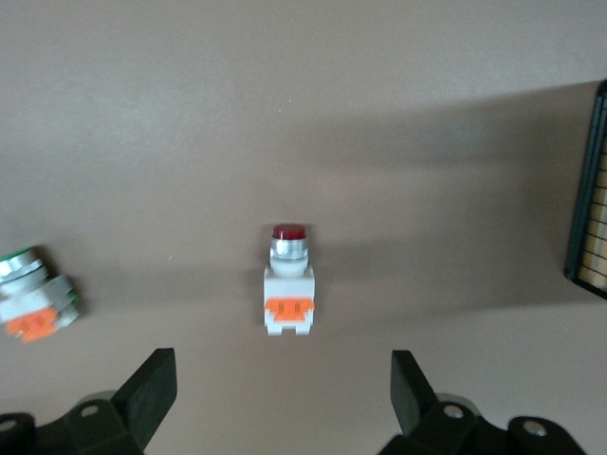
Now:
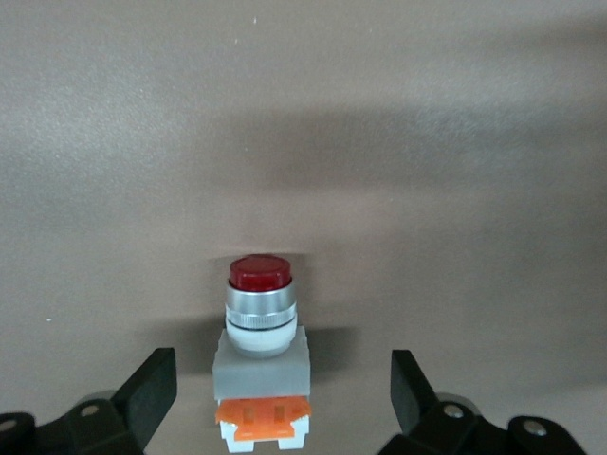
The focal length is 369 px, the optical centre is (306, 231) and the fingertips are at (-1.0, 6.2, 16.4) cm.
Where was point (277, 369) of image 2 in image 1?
[297, 284]
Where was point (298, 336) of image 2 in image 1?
[308, 268]
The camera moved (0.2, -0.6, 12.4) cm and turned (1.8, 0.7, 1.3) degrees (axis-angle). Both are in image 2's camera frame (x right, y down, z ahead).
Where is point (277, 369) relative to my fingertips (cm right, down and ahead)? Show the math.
Match in image 1: (297, 284)
Lens distortion: small
Corrected for the turn = (297, 284) rotated by (-1.8, -0.7, -1.3) degrees = (294, 296)
Disparity in y = 296 - 369 = -73 px
Pixels from centre = 296 - 231 = 65 px
Depth = (focal length × move down - pixels from centre × move ahead) / disparity = (369 × (-0.6) - 65 × 12.4) / (-73) = (-221.4 - 806) / (-73) = -1027.4 / (-73) = 14.1 cm
Right of the camera = (x - centre x) × depth / focal length = (277 - 306) × 14.1 / 369 = -1.1 cm
Down from the camera = (y - centre y) × depth / focal length = (369 - 231) × 14.1 / 369 = 5.3 cm
From the fingertips = (right, down, depth) - fingertips = (-1.1, 5.3, 14.1) - (-1.0, 6.2, 16.4) = (-0.1, -0.9, -2.3) cm
Would the fingertips close on that exact spot? maybe
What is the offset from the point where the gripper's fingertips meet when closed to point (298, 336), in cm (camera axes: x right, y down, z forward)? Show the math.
Match in image 1: (308, 268)
Lens distortion: small
Corrected for the turn = (308, 268) rotated by (-1.8, -0.7, -1.3) degrees = (304, 280)
Disparity in y = 280 - 336 = -56 px
Pixels from centre = 280 - 231 = 49 px
Depth = (focal length × move down - pixels from centre × move ahead) / disparity = (369 × (-0.6) - 49 × 12.4) / (-56) = (-221.4 - 607.6) / (-56) = -829 / (-56) = 14.8 cm
Right of the camera = (x - centre x) × depth / focal length = (298 - 306) × 14.8 / 369 = -0.3 cm
Down from the camera = (y - centre y) × depth / focal length = (336 - 231) × 14.8 / 369 = 4.2 cm
From the fingertips = (right, down, depth) - fingertips = (-0.3, 4.2, 14.8) - (-1.0, 6.2, 16.4) = (0.7, -2.0, -1.6) cm
Would the fingertips close on that exact spot? no
